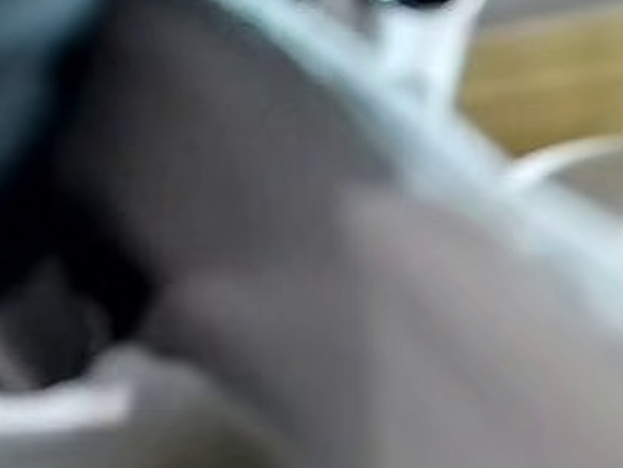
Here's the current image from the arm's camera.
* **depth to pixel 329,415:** 0.085 m
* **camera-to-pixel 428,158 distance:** 0.081 m
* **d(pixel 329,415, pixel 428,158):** 0.032 m
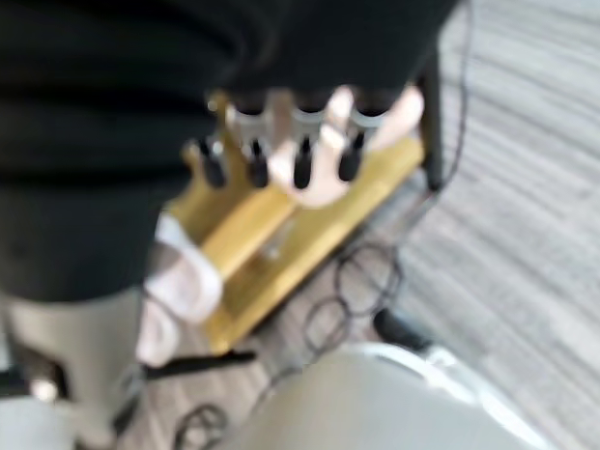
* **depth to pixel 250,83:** 0.075 m
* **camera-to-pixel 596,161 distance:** 0.536 m
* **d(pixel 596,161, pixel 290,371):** 0.677 m
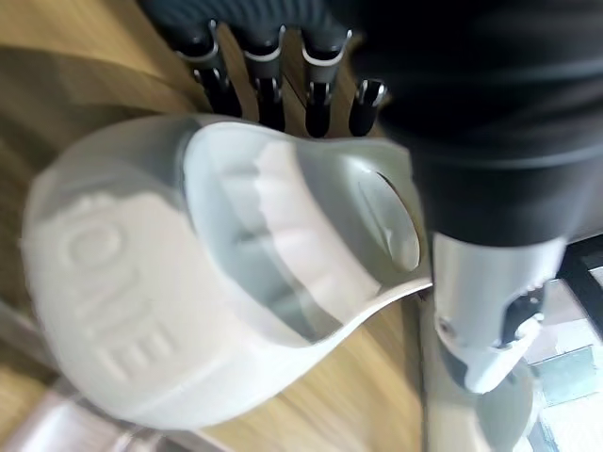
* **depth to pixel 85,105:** 0.131 m
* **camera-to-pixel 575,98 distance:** 0.048 m
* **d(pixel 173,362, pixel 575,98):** 0.107 m
